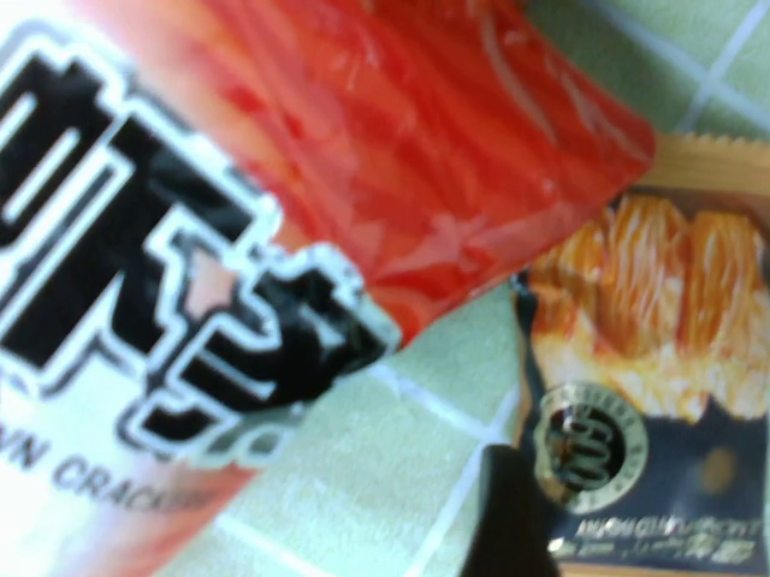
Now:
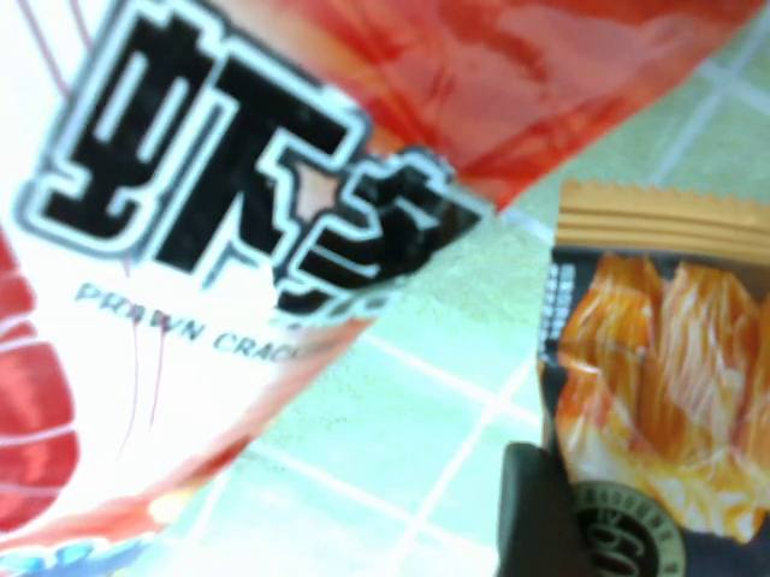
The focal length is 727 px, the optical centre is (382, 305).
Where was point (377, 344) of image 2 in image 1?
[250, 515]
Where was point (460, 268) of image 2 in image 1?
[350, 425]
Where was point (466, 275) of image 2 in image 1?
[356, 433]
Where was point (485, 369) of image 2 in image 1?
[374, 547]
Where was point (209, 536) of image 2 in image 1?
out of view
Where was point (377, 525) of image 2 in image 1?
out of view
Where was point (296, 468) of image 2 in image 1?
out of view
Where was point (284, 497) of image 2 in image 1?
out of view
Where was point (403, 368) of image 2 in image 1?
[280, 546]
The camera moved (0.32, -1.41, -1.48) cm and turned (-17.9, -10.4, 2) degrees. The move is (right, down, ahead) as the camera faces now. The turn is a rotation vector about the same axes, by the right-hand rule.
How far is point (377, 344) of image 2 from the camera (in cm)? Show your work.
Match in image 1: (250, 515)
Lens distortion: small
Corrected for the turn = (250, 515) rotated by (17.9, 10.4, -2) degrees = (390, 282)
Disparity in y = 282 - 344 = -62 px
Pixels from centre = 282 - 305 = -23 px
Depth = (focal length * move down - pixels from centre * move ahead) / disparity = (727 * (-1.41) - (-23) * (-1.48)) / (-62) = (-1025.07 - 34.04) / (-62) = -1059.11 / (-62) = 17.1 cm
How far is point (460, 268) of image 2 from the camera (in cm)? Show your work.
Match in image 1: (350, 425)
Lens distortion: small
Corrected for the turn = (350, 425) rotated by (17.9, 10.4, -2) degrees = (484, 194)
Disparity in y = 194 - 268 = -74 px
Pixels from centre = 194 - 305 = -111 px
Depth = (focal length * move down - pixels from centre * move ahead) / disparity = (727 * (-1.41) - (-111) * (-1.48)) / (-74) = (-1025.07 - 164.28) / (-74) = -1189.35 / (-74) = 16.1 cm
